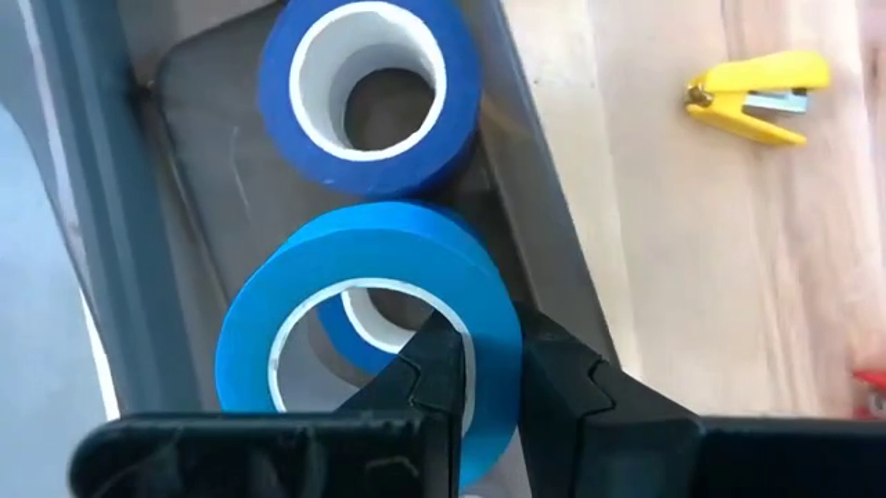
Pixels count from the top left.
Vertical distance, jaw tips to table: 0.07 m.
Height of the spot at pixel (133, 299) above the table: 0.02 m.
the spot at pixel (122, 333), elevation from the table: 0.02 m.
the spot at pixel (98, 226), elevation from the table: 0.02 m.
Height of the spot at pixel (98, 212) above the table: 0.02 m.
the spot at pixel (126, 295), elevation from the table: 0.02 m.
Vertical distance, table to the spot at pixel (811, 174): 0.00 m.
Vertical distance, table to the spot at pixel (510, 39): 0.00 m.
